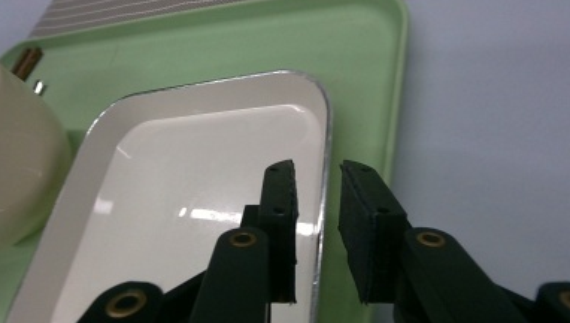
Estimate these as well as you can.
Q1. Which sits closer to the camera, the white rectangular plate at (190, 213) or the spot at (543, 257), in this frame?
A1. spot at (543, 257)

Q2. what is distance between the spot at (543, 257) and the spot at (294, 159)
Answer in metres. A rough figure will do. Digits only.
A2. 0.10

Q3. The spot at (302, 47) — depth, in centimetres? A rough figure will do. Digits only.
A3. 19

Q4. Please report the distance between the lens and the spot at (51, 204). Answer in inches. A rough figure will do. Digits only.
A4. 7

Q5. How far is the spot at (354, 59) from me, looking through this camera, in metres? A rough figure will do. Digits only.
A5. 0.17

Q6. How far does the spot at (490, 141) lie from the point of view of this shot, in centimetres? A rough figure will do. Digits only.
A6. 13

